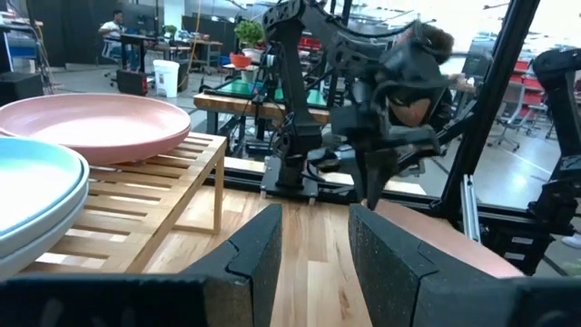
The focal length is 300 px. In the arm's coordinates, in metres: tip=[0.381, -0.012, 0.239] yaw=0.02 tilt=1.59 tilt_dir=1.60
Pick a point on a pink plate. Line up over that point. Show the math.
Pink plate: at (118, 127)
Where the gripper would land: below the image
Offset right in the image ≈ -0.227 m
Offset up in the image ≈ 0.262 m
Image right, in the arm's axes = (cos(yaw), sin(yaw)) = (cos(0.02), sin(0.02)) = (1.000, 0.020)
Image up, in the arm's axes = (-sin(yaw), cos(yaw)) = (-0.020, 1.000)
Move = offset right × image right + offset up × image up = -0.227 × (1.000, 0.020) + 0.262 × (-0.020, 1.000) = (-0.232, 0.257) m
New position = tip + move = (0.381, -0.012) + (-0.232, 0.257) = (0.149, 0.245) m
Length of the move = √((-0.232)² + 0.257²) = 0.346 m
Lined up before the move (within 0.02 m)? 0.346 ≥ 0.02, so no
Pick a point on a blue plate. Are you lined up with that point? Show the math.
Blue plate: at (41, 166)
Where the gripper would land: below the image
Offset right in the image ≈ -0.206 m
Offset up in the image ≈ 0.117 m
Image right, in the arm's axes = (cos(yaw), sin(yaw)) = (cos(0.02), sin(0.02)) = (1.000, 0.020)
Image up, in the arm's axes = (-sin(yaw), cos(yaw)) = (-0.020, 1.000)
Move = offset right × image right + offset up × image up = -0.206 × (1.000, 0.020) + 0.117 × (-0.020, 1.000) = (-0.208, 0.113) m
New position = tip + move = (0.381, -0.012) + (-0.208, 0.113) = (0.173, 0.101) m
Length of the move = √((-0.208)² + 0.113²) = 0.237 m
Lined up (within 0.02 m)? 0.237 ≥ 0.02, so no
